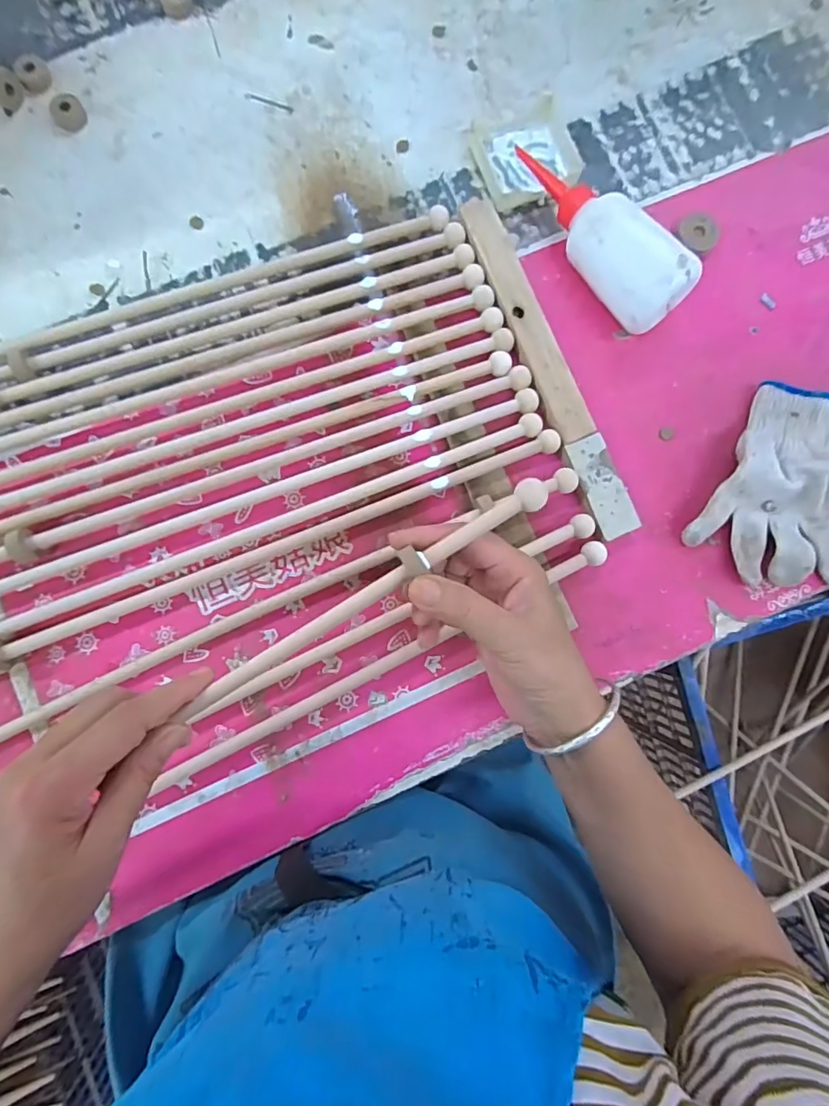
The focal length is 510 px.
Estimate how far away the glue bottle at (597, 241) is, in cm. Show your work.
Edge pixels: (515, 147), (676, 307)
Actual span: about 17.7 cm
Span in pixels = sqrt((676 - 515)^2 + (307 - 147)^2) = 227 px
Distance from the camera = focal length * actual span / span in pixels = 510 * 17.7 / 227 = 39.8 cm
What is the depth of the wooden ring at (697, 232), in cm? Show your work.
Edge pixels: (683, 218), (714, 246)
Actual span: about 3.6 cm
Span in pixels = sqrt((714 - 683)^2 + (246 - 218)^2) = 42 px
Distance from the camera = focal length * actual span / span in pixels = 510 * 3.6 / 42 = 43.7 cm
